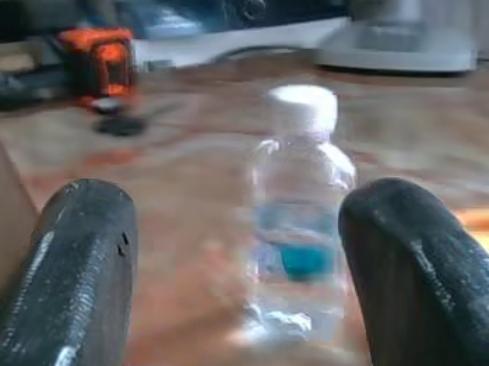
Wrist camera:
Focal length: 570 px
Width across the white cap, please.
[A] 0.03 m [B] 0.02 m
[A] 0.03 m
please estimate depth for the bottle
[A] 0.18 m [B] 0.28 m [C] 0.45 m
[B] 0.28 m
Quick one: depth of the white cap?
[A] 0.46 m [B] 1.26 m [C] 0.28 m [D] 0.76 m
[C] 0.28 m
